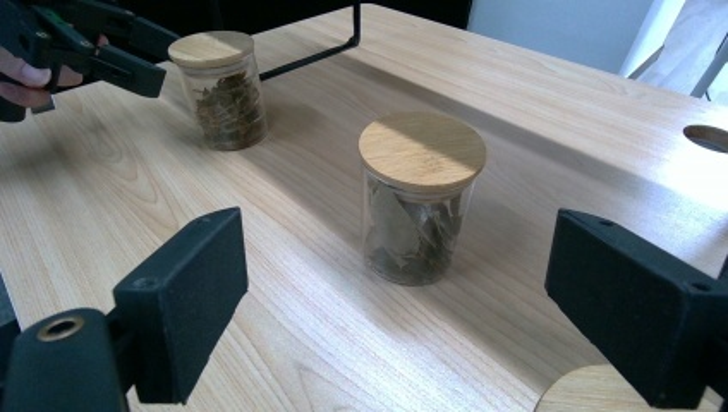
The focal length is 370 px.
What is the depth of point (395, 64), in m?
0.476
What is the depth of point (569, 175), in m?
0.313
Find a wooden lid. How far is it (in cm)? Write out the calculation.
Position in the image: (423, 150)
Endpoints: (361, 151), (485, 151)
Size in the image = 485 − 361 = 124 px
Actual size ≈ 6.4 cm
Distance from the camera = focal length × actual size / size in the image = 370 × 6.4 / 124 = 19.1 cm
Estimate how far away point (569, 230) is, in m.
0.088
